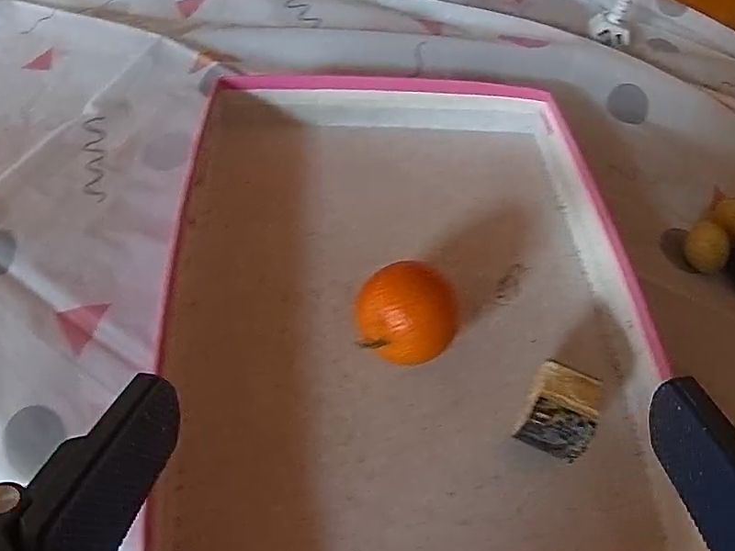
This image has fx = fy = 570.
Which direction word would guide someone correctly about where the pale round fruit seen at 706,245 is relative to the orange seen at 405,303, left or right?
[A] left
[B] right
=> B
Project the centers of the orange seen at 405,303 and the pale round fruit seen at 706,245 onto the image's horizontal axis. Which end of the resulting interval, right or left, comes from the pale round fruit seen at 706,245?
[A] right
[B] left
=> A
